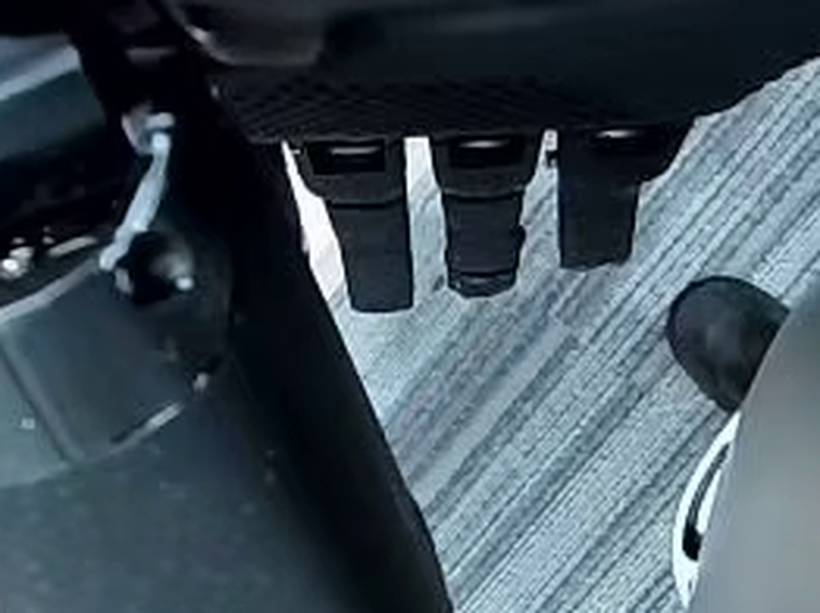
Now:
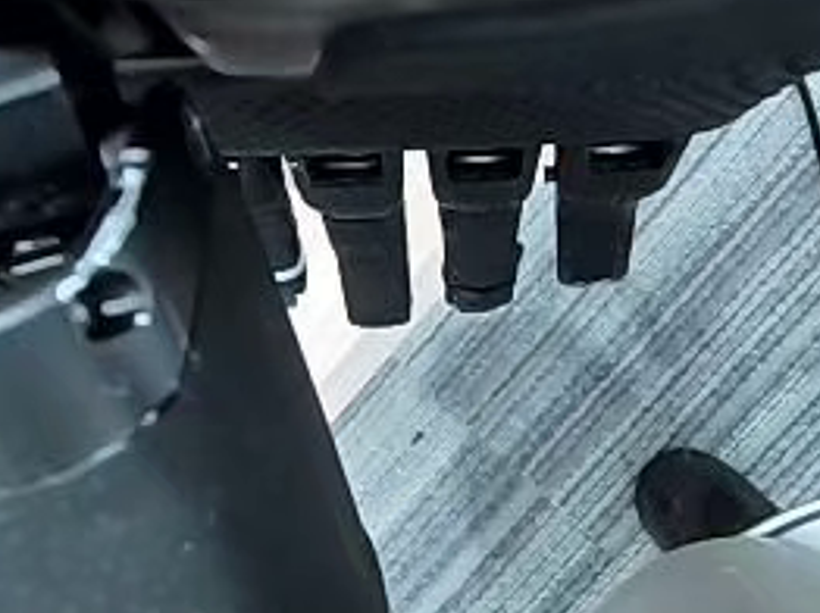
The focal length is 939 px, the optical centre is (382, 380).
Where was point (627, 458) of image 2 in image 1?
[656, 289]
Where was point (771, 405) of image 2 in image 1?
[807, 224]
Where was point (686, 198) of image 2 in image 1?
hidden
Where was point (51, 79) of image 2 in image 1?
on the gripper
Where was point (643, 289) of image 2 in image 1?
hidden
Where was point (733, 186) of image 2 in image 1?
out of view
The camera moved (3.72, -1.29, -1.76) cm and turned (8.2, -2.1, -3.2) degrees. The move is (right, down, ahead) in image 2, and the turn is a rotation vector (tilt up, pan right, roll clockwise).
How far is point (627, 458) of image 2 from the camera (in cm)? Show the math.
In image 1: (656, 289)
Lens distortion: small
Without the rotation = (656, 289) rotated by (-8.2, 2.1, 3.2) degrees = (694, 440)
Disparity in x = 694 - 627 = 67 px
Pixels from centre = 694 - 382 = 312 px
Depth = (focal length * move right - pixels from centre * move ahead) / disparity = (939 * 3.72 - 312 * (-1.76)) / 67 = (3493.08 - (-549.12)) / 67 = 4042.2 / 67 = 60.3 cm
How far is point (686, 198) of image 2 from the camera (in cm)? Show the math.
In image 1: hidden, so can't triangulate
Depth: about 61.5 cm
